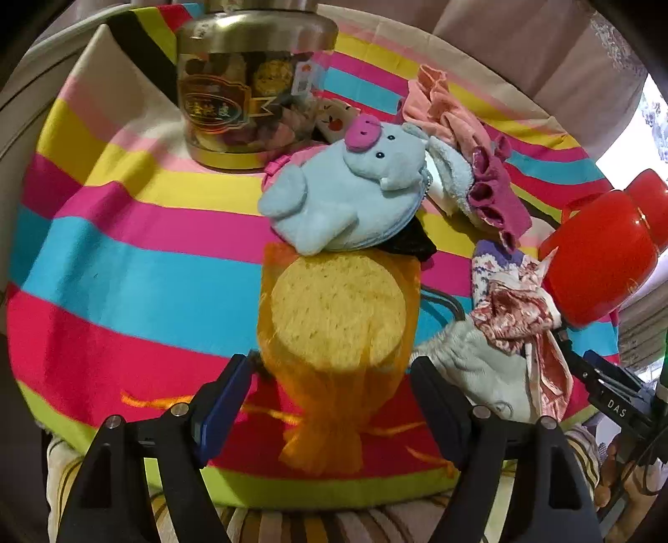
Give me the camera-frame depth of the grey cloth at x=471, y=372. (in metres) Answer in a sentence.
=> The camera is separated from the grey cloth at x=471, y=372 by 0.131 metres.
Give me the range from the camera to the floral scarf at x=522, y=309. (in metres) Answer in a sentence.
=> Relative to the camera, the floral scarf at x=522, y=309 sits at a depth of 0.120 metres.
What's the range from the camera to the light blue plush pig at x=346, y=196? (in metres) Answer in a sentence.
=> The light blue plush pig at x=346, y=196 appears at a camera distance of 0.151 metres.
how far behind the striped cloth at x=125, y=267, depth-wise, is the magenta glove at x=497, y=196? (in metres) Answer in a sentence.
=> The camera's distance to the magenta glove at x=497, y=196 is greater than its distance to the striped cloth at x=125, y=267 by 0.042 metres.
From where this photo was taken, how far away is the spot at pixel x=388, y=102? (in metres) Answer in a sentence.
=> The distance from the camera to the spot at pixel x=388, y=102 is 0.348 metres.
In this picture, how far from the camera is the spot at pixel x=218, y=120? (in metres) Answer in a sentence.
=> From the viewpoint of this photo, the spot at pixel x=218, y=120 is 0.155 metres away.
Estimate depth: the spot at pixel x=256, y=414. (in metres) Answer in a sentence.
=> The distance between the lens and the spot at pixel x=256, y=414 is 0.123 metres.
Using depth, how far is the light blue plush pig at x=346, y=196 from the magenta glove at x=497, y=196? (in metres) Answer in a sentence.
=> Going straight from the light blue plush pig at x=346, y=196 to the magenta glove at x=497, y=196 covers 0.140 metres.
